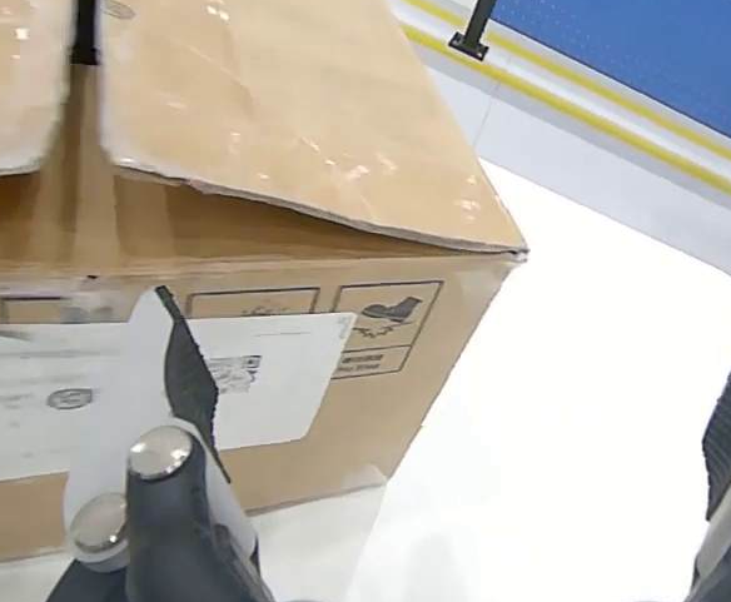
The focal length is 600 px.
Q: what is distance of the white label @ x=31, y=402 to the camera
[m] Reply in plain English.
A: The white label @ x=31, y=402 is at a depth of 0.185 m.
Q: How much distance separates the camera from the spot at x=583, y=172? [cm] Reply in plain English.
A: The spot at x=583, y=172 has a depth from the camera of 166.5 cm.
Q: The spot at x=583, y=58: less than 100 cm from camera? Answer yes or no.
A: no
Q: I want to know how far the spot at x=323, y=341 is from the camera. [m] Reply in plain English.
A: The camera is separated from the spot at x=323, y=341 by 0.199 m.
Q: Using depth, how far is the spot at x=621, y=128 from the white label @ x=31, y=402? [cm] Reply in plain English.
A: Taking depth into account, the spot at x=621, y=128 and the white label @ x=31, y=402 are 200.4 cm apart.
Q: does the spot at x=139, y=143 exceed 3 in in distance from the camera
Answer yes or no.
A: yes
